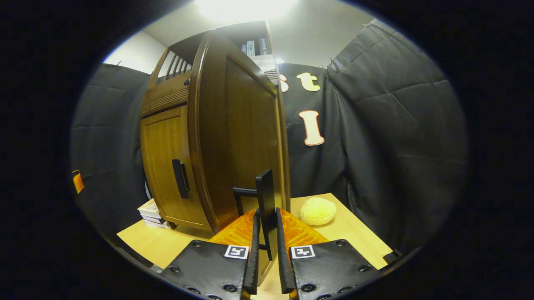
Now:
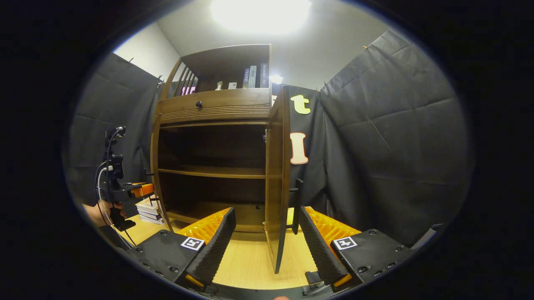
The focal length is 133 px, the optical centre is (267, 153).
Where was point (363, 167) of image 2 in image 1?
[387, 144]
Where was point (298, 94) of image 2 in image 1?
[304, 72]
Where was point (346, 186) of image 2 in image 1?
[369, 168]
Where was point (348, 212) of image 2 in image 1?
[373, 198]
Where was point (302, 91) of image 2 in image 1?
[307, 69]
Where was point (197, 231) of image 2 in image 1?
on the gripper
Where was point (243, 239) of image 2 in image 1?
hidden
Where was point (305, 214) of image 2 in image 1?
on the gripper
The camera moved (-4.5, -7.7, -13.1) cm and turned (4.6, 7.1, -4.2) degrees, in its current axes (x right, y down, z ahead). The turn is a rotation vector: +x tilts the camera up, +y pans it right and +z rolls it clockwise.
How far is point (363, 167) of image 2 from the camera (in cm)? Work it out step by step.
Same point in image 1: (387, 144)
Lens distortion: too large to triangulate
Estimated depth: about 74.3 cm
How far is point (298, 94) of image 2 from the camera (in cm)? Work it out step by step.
Same point in image 1: (304, 72)
Lens distortion: too large to triangulate
Estimated depth: about 135.2 cm
